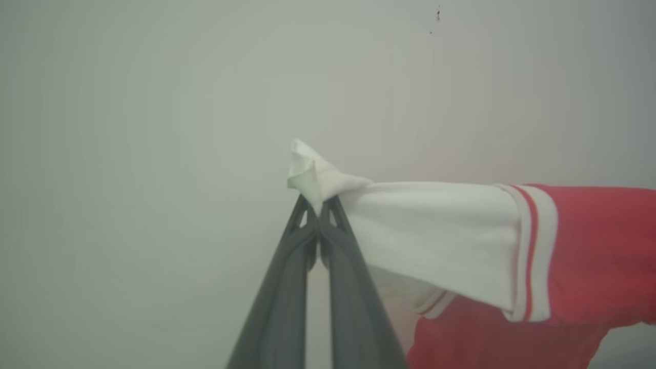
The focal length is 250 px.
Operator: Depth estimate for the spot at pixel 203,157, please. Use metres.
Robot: 0.333 metres
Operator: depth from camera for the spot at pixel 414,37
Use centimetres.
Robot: 35.5 centimetres
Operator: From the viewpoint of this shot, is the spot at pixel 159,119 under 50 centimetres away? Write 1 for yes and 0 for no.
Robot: 1
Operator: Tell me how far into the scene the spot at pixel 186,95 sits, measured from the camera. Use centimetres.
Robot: 31.9 centimetres
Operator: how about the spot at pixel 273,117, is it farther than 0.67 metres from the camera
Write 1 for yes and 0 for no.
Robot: 0
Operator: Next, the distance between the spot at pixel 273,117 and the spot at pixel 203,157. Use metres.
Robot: 0.108 metres
